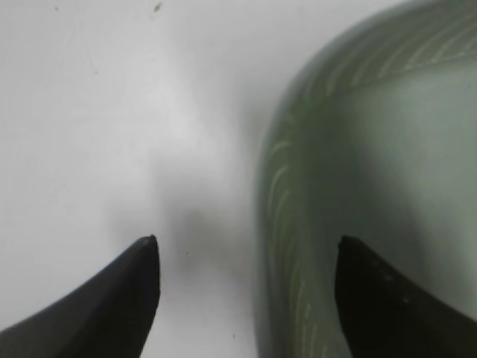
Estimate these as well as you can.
### From the fingertips, how would one move along the gripper's axes to arrive at the basket near (373, 150)? Use a full sentence.
The hand-frame displacement from the fingertips to the basket near (373, 150) is 2.3 inches right, 0.9 inches up and 2.4 inches forward.

